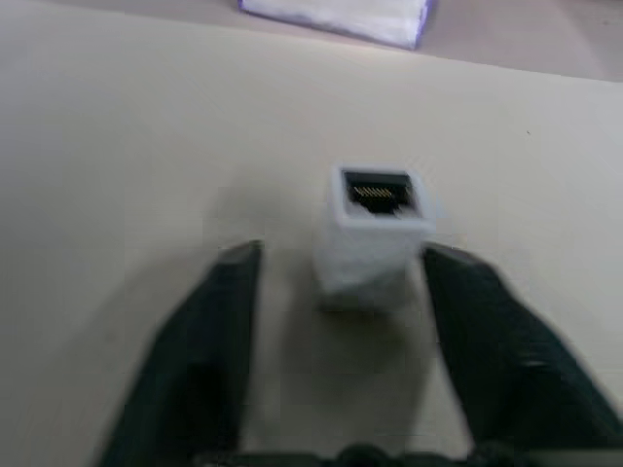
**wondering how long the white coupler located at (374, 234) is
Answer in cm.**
Maybe 3.5 cm.

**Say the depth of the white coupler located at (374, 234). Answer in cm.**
Approximately 8.6 cm.

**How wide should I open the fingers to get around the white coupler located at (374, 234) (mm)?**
Around 24 mm, I'd say.

